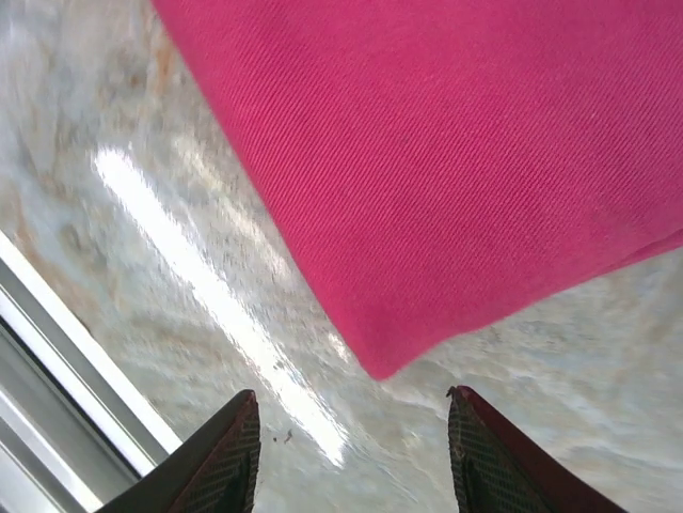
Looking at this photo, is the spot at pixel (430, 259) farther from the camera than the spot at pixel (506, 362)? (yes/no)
No.
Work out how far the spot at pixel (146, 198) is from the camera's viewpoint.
About 16.2 cm.
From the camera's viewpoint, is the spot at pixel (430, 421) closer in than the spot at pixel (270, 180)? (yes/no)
No.
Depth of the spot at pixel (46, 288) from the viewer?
About 16.9 cm.
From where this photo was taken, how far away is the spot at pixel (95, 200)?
About 16.3 cm.
